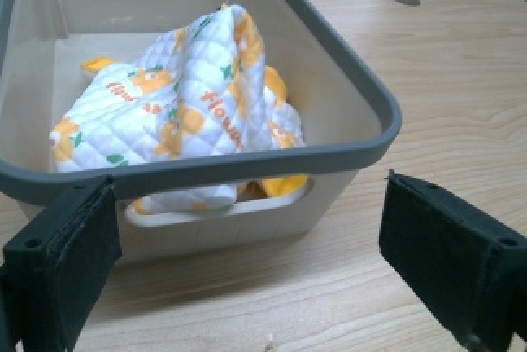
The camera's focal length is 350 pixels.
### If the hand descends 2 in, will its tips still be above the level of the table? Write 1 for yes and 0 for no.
1

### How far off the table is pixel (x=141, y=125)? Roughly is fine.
about 3 in

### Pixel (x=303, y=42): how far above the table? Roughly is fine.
about 3 in

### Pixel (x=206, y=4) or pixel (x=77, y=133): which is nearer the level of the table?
pixel (x=206, y=4)

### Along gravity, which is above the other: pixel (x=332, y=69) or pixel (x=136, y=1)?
pixel (x=332, y=69)

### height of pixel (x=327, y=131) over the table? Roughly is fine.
about 2 in

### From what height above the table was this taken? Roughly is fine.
about 8 in

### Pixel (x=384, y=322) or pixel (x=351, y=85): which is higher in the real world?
pixel (x=351, y=85)

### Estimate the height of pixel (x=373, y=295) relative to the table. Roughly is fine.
about 0 in

